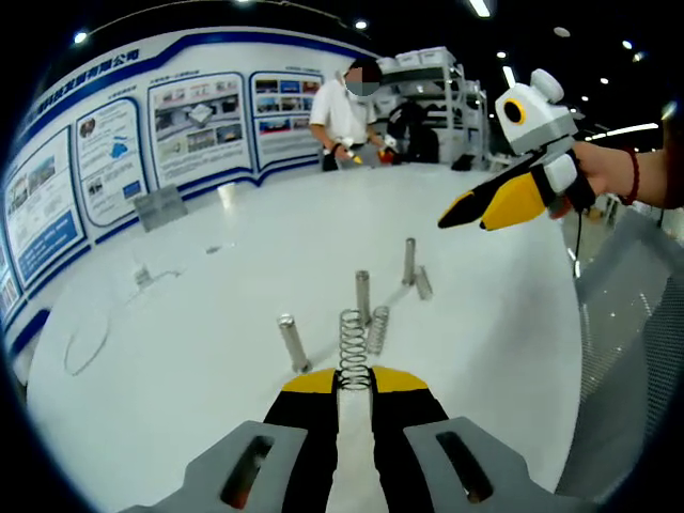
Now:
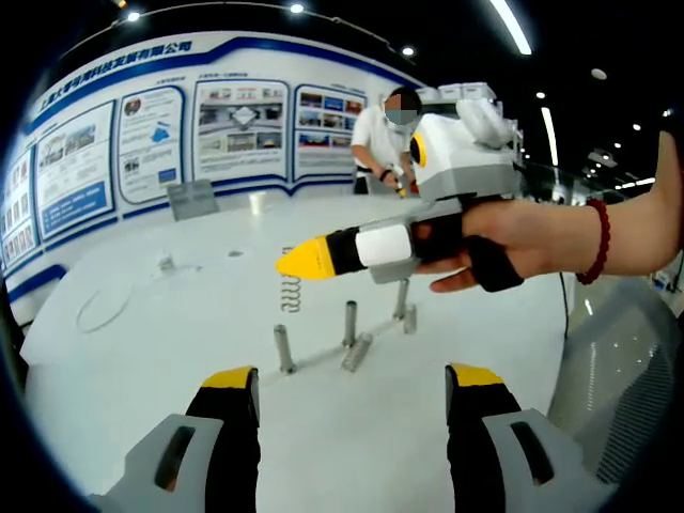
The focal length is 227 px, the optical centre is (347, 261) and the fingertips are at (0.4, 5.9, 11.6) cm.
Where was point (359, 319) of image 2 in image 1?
[371, 291]
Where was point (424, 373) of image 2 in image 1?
[456, 338]
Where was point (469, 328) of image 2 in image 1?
[484, 281]
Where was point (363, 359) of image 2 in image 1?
[385, 337]
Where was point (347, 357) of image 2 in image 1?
[368, 338]
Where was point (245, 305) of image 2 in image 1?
[235, 301]
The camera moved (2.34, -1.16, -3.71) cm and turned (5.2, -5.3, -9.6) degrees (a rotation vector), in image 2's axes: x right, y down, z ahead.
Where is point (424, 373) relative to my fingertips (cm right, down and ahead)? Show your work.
Match in image 1: (456, 338)
Lens distortion: large, but it has little effect on this depth
With the camera's turn undone = (456, 338) rotated by (-5.2, 5.3, 9.6) degrees = (470, 387)
Shift in x = 470 - 424 = 46 px
Pixels from centre = 470 - 347 = 123 px
Depth = (focal length * move right - pixels from centre * move ahead) / shift = (227 * 2.34 - 123 * (-3.71)) / 46 = (531.18 - (-456.33)) / 46 = 987.51 / 46 = 21.5 cm
Right of the camera ~ 8.4 cm
Down from the camera ~ 12.1 cm
Offset = (right, down, depth) - fingertips = (8.4, 12.1, 21.5) - (0.4, 5.9, 11.6) = (8.0, 6.2, 9.9) cm
Between the fingers? no
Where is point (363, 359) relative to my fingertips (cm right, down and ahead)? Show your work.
Match in image 1: (385, 337)
Lens distortion: small
With the camera's turn undone = (385, 337) rotated by (-5.2, 5.3, 9.6) degrees = (393, 370)
Shift in x = 393 - 363 = 30 px
Pixels from centre = 393 - 347 = 46 px
Depth = (focal length * move right - pixels from centre * move ahead) / shift = (227 * 2.34 - 46 * (-3.71)) / 30 = (531.18 - (-170.66)) / 30 = 701.84 / 30 = 23.4 cm
Right of the camera ~ 1.8 cm
Down from the camera ~ 10.8 cm
Offset = (right, down, depth) - fingertips = (1.8, 10.8, 23.4) - (0.4, 5.9, 11.6) = (1.4, 4.9, 11.8) cm
Between the fingers? no
